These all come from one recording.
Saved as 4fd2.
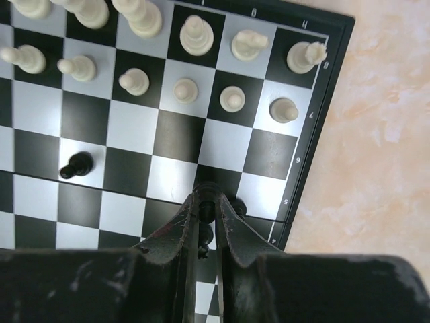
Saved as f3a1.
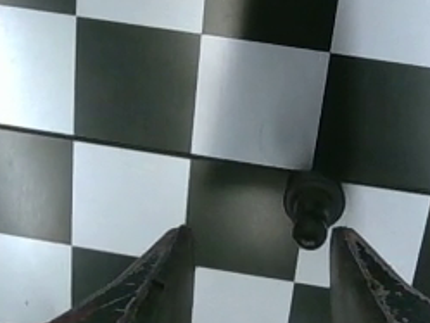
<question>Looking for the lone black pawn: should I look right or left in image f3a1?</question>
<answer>right</answer>
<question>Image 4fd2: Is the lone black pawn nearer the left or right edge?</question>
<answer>left</answer>
